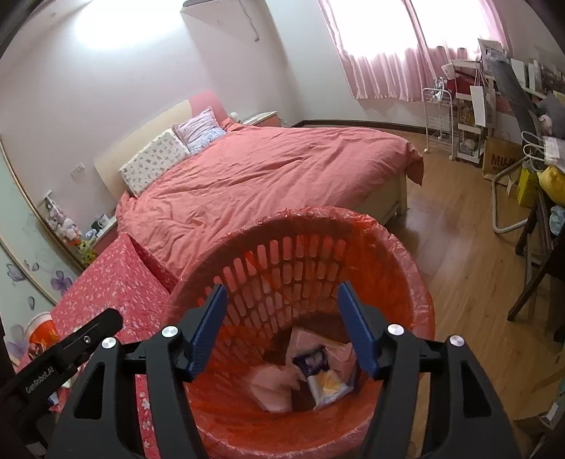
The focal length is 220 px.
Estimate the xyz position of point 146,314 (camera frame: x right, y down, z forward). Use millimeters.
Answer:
(-205, 127, 270)

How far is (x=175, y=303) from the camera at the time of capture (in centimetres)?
23.6

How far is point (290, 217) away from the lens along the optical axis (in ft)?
0.853

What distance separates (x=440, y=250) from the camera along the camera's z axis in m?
0.872

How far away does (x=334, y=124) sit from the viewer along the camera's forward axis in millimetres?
2585

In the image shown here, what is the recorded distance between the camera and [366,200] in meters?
0.838

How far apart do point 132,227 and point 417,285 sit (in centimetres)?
148.1

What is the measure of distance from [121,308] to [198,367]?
27.4 centimetres

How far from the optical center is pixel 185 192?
125.3 centimetres

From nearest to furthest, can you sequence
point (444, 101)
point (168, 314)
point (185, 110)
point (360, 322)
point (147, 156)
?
1. point (360, 322)
2. point (168, 314)
3. point (444, 101)
4. point (147, 156)
5. point (185, 110)

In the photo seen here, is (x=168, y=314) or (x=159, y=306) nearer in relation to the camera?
(x=168, y=314)

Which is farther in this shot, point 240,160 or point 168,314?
point 240,160

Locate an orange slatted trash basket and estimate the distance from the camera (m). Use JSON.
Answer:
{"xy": [403, 270], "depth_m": 0.158}

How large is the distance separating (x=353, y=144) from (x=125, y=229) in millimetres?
1444

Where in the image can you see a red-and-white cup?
[42,329]

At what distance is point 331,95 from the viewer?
2.296 meters

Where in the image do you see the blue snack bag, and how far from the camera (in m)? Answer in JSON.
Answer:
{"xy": [320, 372], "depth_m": 0.287}

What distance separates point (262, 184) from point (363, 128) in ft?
1.949

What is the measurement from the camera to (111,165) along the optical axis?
1.613 metres

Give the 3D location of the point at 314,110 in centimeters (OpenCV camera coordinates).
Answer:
(42.8, -158.1, 264.2)
